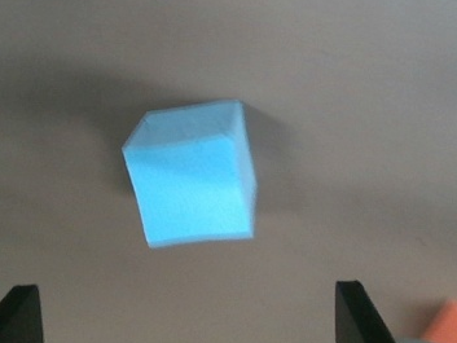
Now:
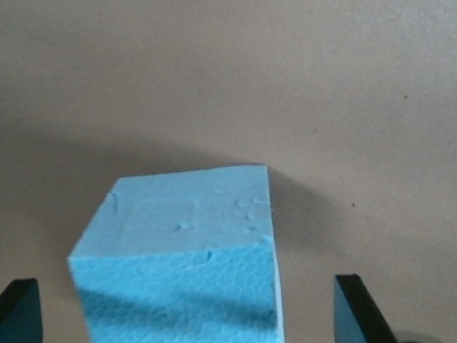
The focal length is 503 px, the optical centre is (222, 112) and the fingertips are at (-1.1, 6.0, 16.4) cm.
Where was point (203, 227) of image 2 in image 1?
[198, 133]
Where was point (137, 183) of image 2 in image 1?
[157, 113]
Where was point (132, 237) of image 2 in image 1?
[156, 137]
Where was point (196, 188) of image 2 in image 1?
[194, 115]
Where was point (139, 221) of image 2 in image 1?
[159, 130]
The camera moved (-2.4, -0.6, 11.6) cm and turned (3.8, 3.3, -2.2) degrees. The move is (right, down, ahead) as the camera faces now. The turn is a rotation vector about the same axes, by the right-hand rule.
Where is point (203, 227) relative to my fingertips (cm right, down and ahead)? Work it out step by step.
Match in image 1: (198, 133)
Lens distortion: small
Without the rotation = (198, 133) rotated by (-3.8, -3.3, 2.2) degrees = (167, 165)
Parallax in y = 165 - 227 = -62 px
Pixels from centre = 165 - 112 = 53 px
Depth = (focal length * move down - pixels from centre * move ahead) / parallax = (503 * (-0.6) - 53 * 11.6) / (-62) = (-301.8 - 614.8) / (-62) = -916.6 / (-62) = 14.8 cm
Right of the camera = (x - centre x) * depth / focal length = (203 - 222) * 14.8 / 503 = -0.6 cm
Down from the camera = (y - centre y) * depth / focal length = (227 - 112) * 14.8 / 503 = 3.4 cm
Offset = (right, down, depth) - fingertips = (-0.6, 3.4, 14.8) - (-1.1, 6.0, 16.4) = (0.5, -2.6, -1.6) cm
Would the fingertips close on that exact spot? no
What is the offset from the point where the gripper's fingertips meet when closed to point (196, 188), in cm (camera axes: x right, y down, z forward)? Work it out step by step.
Match in image 1: (194, 115)
Lens distortion: small
Without the rotation = (194, 115) rotated by (-3.8, -3.3, 2.2) degrees = (164, 147)
Parallax in y = 147 - 188 = -41 px
Pixels from centre = 147 - 112 = 35 px
Depth = (focal length * move down - pixels from centre * move ahead) / parallax = (503 * (-0.6) - 35 * 11.6) / (-41) = (-301.8 - 406) / (-41) = -707.8 / (-41) = 17.3 cm
Right of the camera = (x - centre x) * depth / focal length = (196 - 222) * 17.3 / 503 = -0.9 cm
Down from the camera = (y - centre y) * depth / focal length = (188 - 112) * 17.3 / 503 = 2.6 cm
Offset = (right, down, depth) - fingertips = (-0.9, 2.6, 17.3) - (-1.1, 6.0, 16.4) = (0.2, -3.4, 0.9) cm
Would the fingertips close on that exact spot? no
